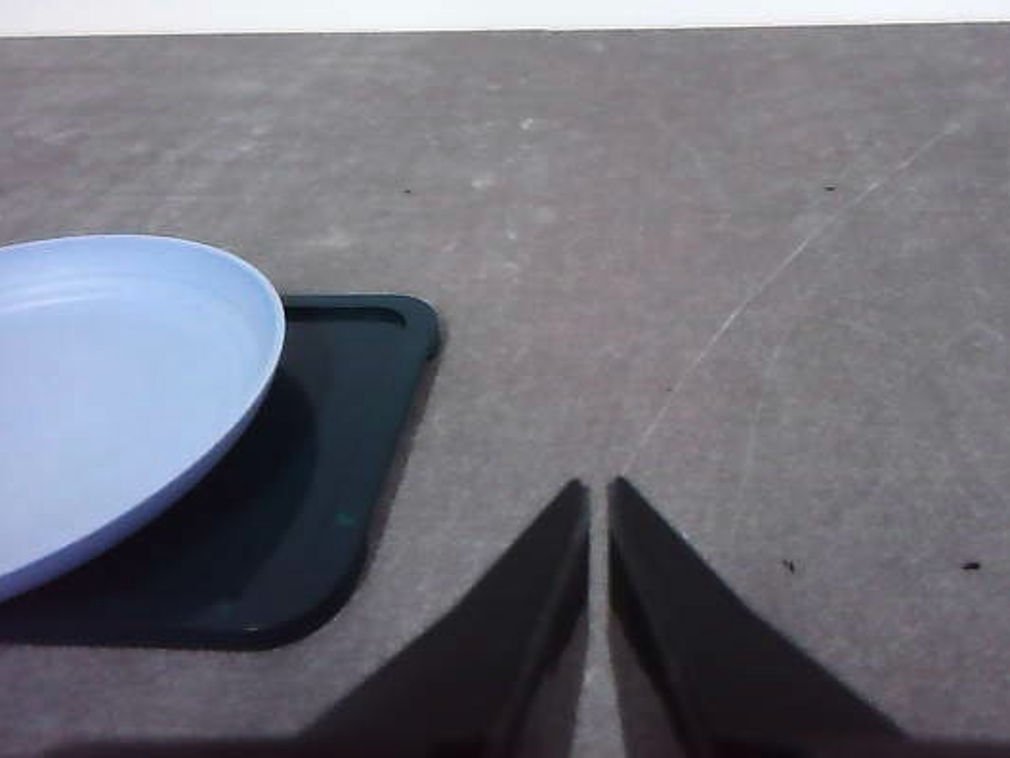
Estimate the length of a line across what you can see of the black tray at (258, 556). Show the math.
Physical size ≈ 15.4 cm
Opposite edges: (123, 644), (438, 325)
Apparent size = √((438 − 123)² + (644 − 325)²) = 448 px
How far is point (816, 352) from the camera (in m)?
0.345
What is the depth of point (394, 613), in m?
0.247
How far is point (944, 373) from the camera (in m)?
0.333
